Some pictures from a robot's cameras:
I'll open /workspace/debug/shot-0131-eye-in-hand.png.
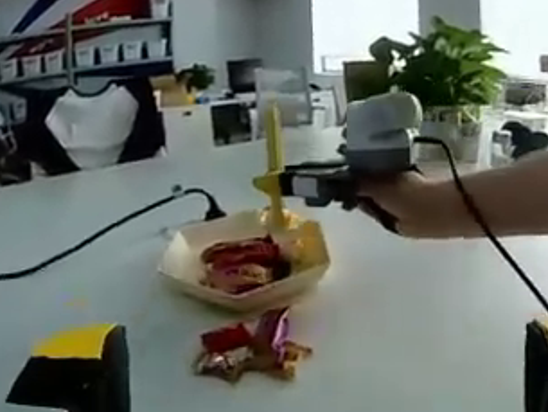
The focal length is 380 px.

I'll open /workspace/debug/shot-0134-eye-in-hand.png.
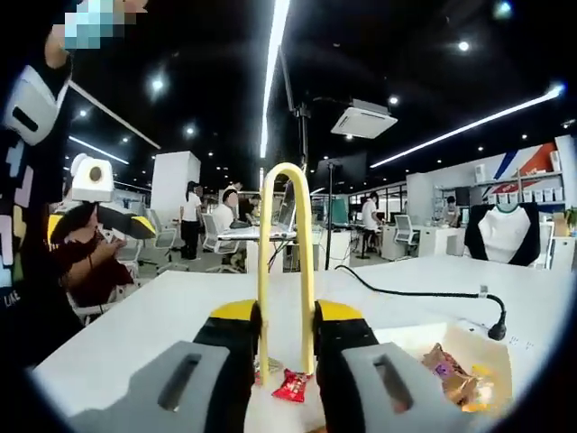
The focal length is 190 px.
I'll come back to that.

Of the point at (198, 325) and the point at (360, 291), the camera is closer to the point at (198, 325).
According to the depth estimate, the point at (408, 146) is three thousand six hundred forty-four millimetres from the camera.
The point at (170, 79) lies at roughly one thousand nine hundred twelve millimetres from the camera.
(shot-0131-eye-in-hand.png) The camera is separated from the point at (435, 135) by eight hundred forty-two millimetres.
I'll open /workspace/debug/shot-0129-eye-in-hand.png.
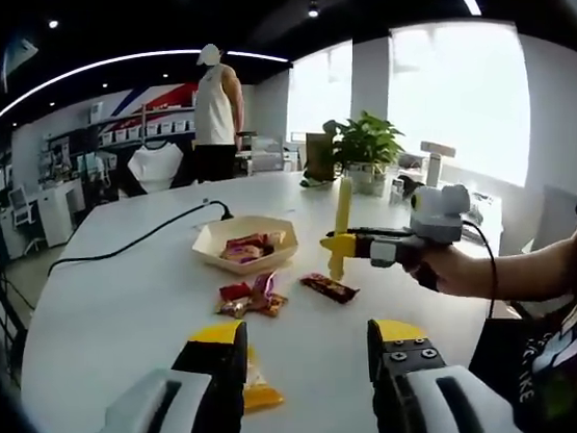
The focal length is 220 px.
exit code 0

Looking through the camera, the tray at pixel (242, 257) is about three hundred sixty-five millimetres away.
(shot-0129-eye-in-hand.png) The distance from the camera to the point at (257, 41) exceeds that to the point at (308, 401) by two thousand seven hundred twenty-three millimetres.
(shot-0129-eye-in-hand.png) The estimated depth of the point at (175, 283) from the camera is three hundred thirteen millimetres.
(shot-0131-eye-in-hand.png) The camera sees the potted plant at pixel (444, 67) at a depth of eight hundred nine millimetres.
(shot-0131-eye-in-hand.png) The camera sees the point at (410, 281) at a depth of three hundred ninety-nine millimetres.
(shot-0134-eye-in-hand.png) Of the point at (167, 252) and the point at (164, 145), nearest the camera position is the point at (167, 252).
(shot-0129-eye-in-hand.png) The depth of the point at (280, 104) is four thousand one hundred sixteen millimetres.
